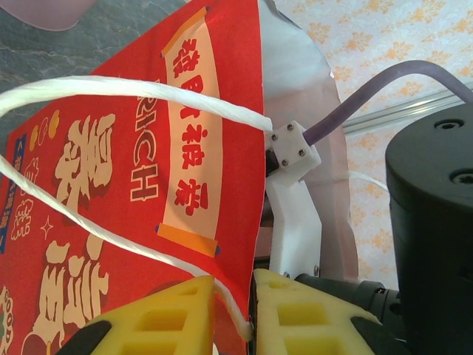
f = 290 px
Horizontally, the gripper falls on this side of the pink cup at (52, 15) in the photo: right
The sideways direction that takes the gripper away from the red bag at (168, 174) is right.
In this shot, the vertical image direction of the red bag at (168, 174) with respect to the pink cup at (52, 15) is down.
